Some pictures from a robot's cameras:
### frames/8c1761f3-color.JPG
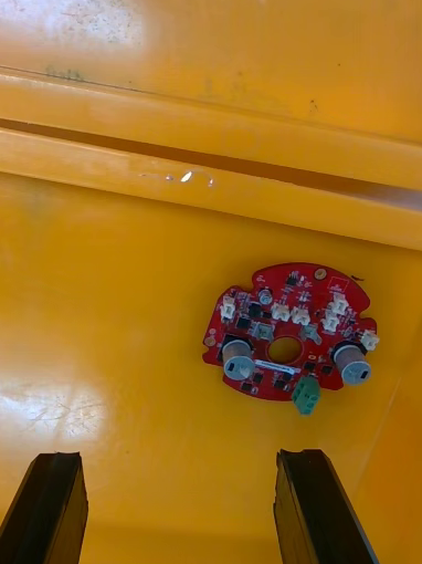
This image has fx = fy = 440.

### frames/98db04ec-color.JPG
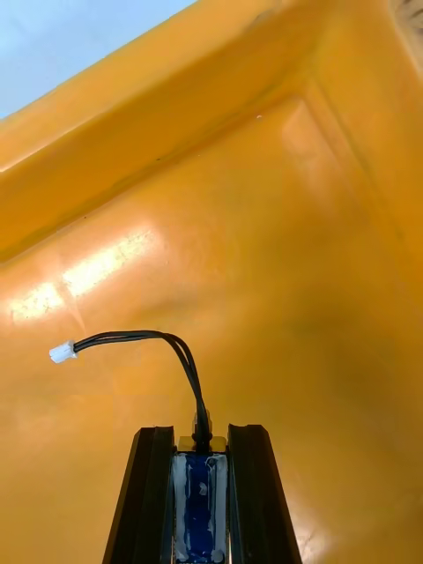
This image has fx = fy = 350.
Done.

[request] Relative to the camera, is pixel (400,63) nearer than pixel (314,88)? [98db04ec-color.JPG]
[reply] yes
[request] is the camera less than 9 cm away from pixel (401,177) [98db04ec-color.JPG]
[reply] no
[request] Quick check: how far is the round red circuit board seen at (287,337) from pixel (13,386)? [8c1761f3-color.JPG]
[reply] 15.9 cm
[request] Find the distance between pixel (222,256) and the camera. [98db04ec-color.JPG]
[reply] 17.2 cm
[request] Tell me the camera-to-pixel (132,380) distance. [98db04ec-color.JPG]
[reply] 17.6 cm
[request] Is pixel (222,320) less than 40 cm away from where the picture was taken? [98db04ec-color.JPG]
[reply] yes
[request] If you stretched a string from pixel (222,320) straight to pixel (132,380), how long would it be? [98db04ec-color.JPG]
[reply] 5.5 cm
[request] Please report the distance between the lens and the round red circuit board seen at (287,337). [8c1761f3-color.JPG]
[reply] 24.2 cm
